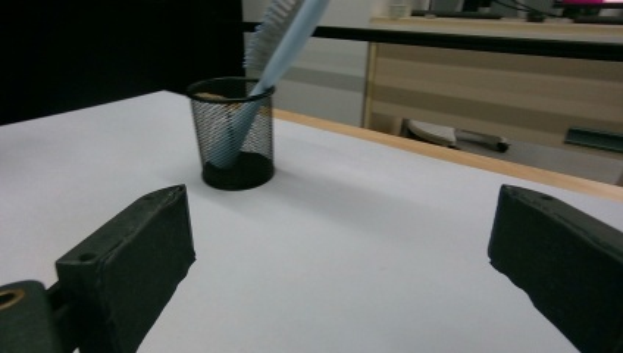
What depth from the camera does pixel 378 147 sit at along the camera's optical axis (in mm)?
437

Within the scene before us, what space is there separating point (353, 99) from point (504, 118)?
0.643m

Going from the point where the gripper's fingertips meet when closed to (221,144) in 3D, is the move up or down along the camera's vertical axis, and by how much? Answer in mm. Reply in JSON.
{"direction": "up", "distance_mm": 37}

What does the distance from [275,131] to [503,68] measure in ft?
3.573

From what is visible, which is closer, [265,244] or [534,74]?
[265,244]

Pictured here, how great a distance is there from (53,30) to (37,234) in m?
1.277

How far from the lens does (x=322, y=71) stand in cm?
155.3

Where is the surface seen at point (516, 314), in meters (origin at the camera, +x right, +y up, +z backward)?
(0.133, -0.089, -0.205)

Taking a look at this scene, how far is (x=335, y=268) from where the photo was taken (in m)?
0.239

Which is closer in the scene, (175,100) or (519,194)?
(519,194)

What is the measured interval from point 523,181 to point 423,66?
3.630 ft

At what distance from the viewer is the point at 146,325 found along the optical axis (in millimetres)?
70

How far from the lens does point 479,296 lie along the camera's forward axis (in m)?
0.217

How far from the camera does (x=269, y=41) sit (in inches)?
10.90

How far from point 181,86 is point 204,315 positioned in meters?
1.612

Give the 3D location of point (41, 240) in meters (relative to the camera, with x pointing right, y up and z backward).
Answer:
(-0.220, -0.053, -0.259)

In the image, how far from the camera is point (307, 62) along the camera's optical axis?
1.574 metres

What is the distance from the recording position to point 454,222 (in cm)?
29.0

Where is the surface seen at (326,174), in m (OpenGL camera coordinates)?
(0.019, 0.002, -0.369)

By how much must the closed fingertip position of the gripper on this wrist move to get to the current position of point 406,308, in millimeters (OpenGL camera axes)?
(54, -80, -96)

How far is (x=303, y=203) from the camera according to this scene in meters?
0.315

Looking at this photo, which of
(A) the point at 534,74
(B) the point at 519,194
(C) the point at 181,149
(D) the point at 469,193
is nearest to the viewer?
(B) the point at 519,194

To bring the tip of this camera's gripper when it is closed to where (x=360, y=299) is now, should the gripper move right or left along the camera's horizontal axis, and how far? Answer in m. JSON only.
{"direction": "right", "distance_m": 0.025}

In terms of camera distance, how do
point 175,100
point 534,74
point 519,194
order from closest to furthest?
1. point 519,194
2. point 175,100
3. point 534,74

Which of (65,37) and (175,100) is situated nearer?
(175,100)

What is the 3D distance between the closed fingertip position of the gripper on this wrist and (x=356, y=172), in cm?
26.4

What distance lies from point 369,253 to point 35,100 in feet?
4.765
